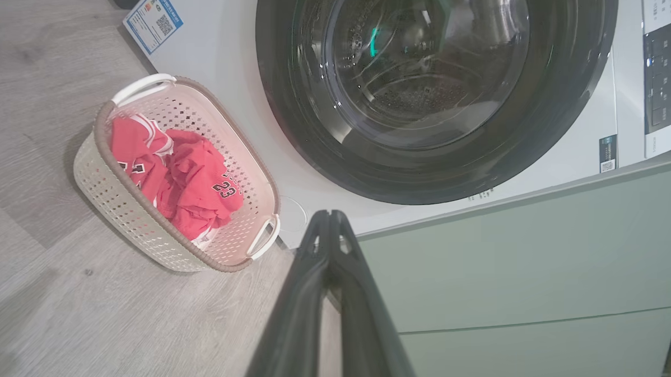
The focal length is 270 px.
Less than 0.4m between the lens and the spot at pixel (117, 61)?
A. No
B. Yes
A

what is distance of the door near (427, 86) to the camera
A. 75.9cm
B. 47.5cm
B

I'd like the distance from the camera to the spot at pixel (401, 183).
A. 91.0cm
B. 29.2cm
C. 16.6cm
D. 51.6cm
D

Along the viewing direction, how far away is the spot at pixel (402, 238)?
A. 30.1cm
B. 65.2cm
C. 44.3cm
B

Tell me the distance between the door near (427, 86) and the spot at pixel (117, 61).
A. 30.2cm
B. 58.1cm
B

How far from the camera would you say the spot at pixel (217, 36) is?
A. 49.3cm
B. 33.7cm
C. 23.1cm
A

